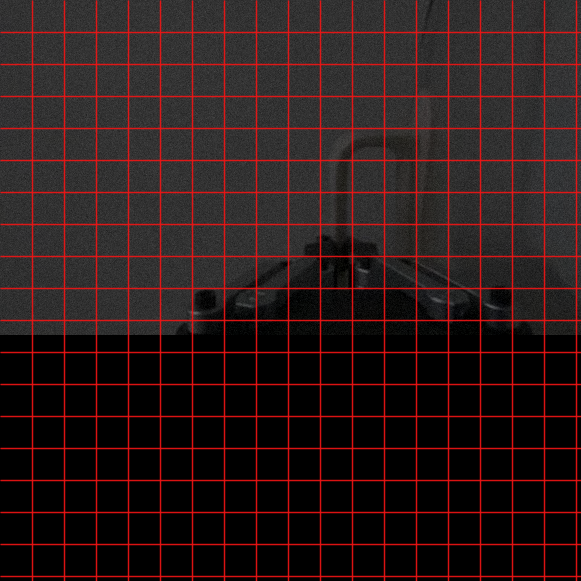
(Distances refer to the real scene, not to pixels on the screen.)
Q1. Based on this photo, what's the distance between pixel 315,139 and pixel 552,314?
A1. 402 millimeters

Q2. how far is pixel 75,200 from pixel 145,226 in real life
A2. 112 millimeters

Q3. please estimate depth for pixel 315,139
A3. 593 millimeters

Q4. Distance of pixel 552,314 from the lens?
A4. 596 millimeters

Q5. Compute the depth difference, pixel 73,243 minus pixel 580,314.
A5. 118 millimeters

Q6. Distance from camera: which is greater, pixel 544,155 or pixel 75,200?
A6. Pixel 75,200

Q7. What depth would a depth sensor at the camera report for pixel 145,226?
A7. 674 millimeters

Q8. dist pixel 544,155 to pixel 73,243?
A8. 673 millimeters

